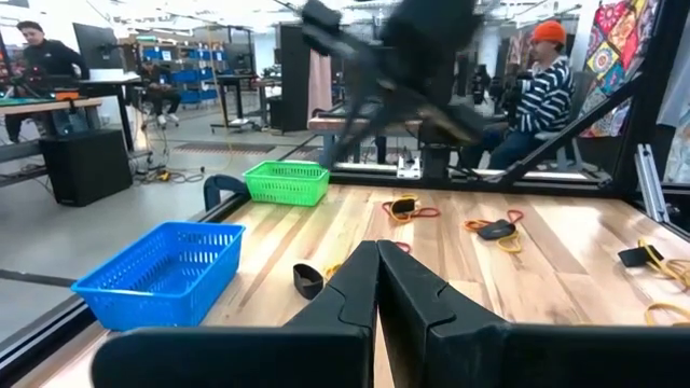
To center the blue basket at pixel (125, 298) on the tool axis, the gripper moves 209 millimetres to the left and 135 millimetres down.
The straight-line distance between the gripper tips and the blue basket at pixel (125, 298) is 296 millimetres.
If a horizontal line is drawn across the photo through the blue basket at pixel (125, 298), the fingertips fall above it.
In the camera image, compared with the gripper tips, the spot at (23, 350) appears lower.
